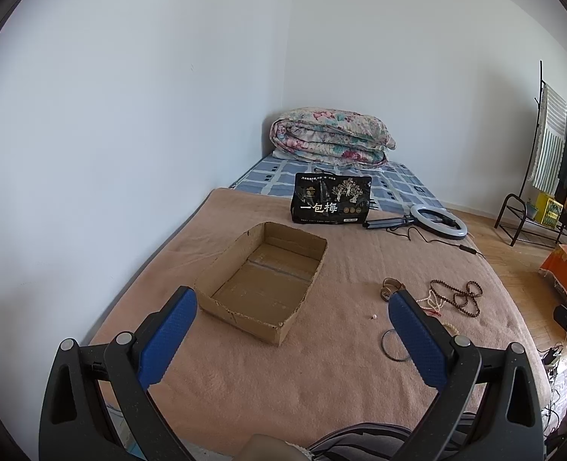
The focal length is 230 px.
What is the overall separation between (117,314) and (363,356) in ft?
1.481

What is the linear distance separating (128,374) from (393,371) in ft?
1.251

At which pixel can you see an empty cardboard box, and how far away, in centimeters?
(263, 284), 45.8 centimeters

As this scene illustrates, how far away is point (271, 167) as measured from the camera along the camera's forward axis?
1.195 m

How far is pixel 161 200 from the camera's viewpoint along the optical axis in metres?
0.519

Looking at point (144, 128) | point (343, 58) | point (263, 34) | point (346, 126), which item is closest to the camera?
point (144, 128)

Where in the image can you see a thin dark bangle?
(391,344)

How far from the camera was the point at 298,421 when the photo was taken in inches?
9.29

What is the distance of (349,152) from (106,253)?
1.283 metres

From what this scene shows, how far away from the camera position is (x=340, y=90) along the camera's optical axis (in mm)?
1477

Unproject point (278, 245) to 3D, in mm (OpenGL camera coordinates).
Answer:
(-12, -35, -563)

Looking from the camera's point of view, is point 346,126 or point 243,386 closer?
point 243,386

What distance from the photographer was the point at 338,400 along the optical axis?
10.34 inches

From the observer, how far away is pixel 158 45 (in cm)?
32.8

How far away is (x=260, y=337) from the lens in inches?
13.41

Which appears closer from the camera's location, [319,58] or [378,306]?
[378,306]

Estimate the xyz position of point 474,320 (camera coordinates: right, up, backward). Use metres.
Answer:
(0.424, -0.208, -0.363)

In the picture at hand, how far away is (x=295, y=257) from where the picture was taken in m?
0.535

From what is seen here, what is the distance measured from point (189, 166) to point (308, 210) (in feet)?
1.218
